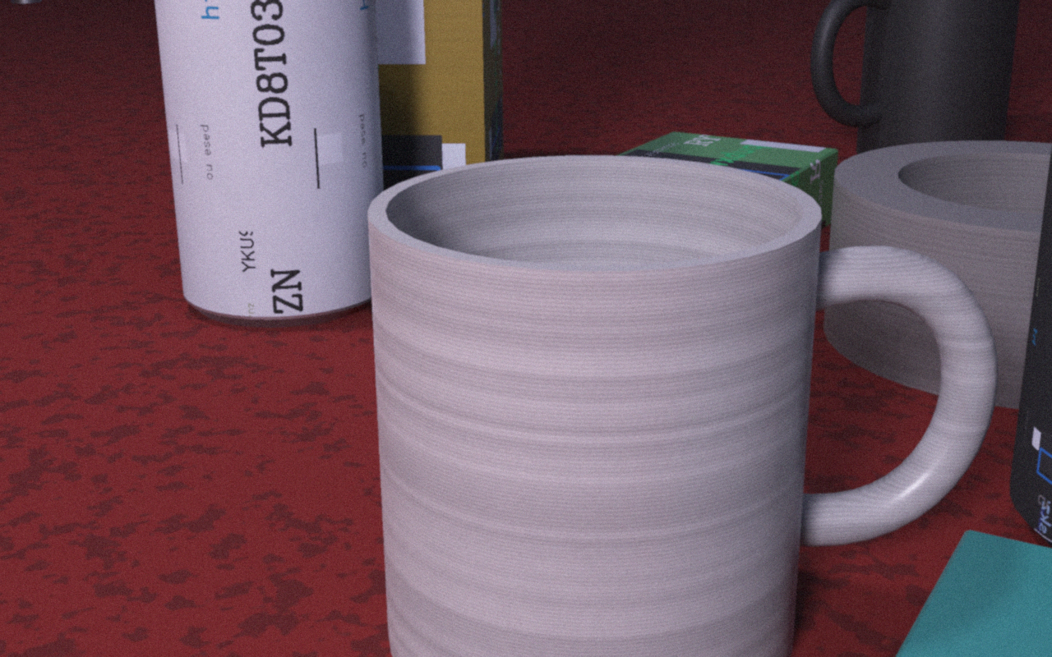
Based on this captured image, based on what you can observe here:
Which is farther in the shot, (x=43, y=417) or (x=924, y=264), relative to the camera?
(x=43, y=417)

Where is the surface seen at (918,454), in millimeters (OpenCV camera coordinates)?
(73, 24, 254)

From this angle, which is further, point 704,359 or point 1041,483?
point 1041,483

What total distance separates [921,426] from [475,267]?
0.602 feet

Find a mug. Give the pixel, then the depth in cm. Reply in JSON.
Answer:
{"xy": [627, 405], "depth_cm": 20.4}

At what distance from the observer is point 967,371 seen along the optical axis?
0.244m

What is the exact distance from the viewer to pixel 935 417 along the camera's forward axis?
0.252 metres

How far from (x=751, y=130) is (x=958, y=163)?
0.277 metres

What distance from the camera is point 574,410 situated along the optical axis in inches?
8.04

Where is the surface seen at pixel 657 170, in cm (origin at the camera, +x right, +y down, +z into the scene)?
(2.6, -3.1, 26.4)

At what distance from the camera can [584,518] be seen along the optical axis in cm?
21.0

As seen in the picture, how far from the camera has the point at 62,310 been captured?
438 millimetres

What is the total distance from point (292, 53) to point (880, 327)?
183 millimetres

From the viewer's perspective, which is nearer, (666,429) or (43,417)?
(666,429)

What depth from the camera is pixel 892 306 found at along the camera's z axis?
370 millimetres

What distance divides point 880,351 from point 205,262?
20.2 cm

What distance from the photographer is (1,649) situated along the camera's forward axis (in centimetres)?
25.4

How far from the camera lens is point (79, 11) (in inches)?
48.10
